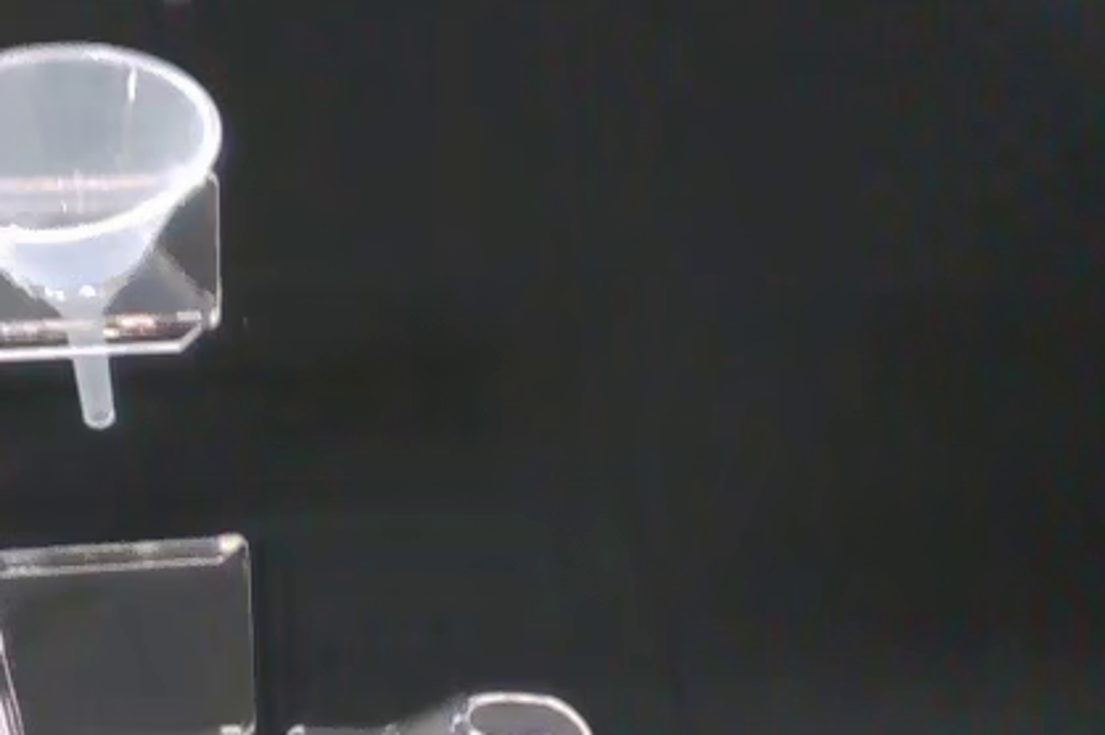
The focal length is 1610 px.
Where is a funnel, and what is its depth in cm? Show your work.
Location: (51, 152)
Opposite edges: (0, 268), (209, 101)
Span in the image = √((209 - 0)² + (268 - 101)²) = 268 px
Physical span ≈ 7.6 cm
Distance = focal length · physical span / span in the image = 1610 · 7.6 / 268 = 45.7 cm
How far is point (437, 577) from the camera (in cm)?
62.1
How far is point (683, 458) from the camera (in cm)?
67.1
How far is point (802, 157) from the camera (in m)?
0.838
